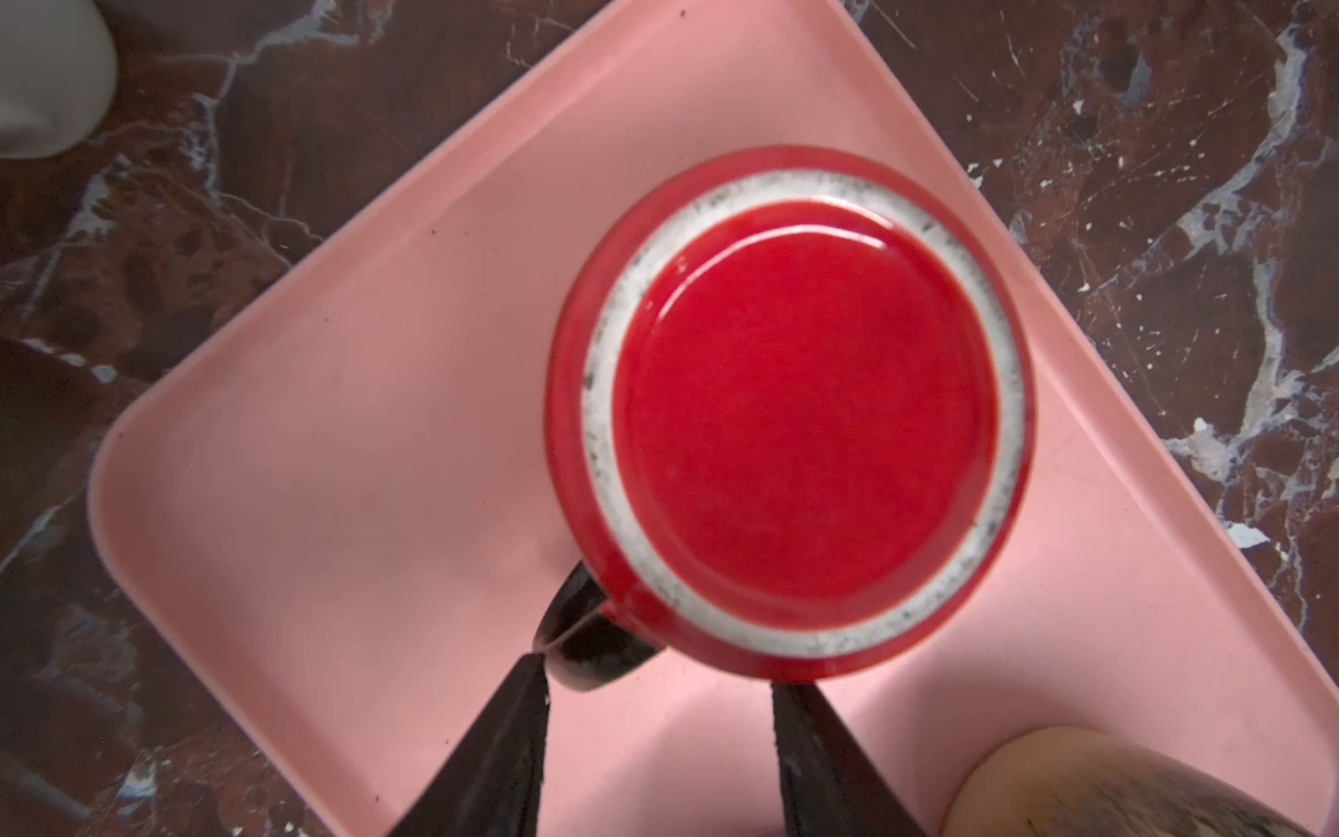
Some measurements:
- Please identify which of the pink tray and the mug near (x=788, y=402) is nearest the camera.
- The mug.
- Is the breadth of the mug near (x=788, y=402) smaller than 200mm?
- Yes.
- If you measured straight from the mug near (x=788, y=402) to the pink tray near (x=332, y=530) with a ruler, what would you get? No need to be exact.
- 150mm.
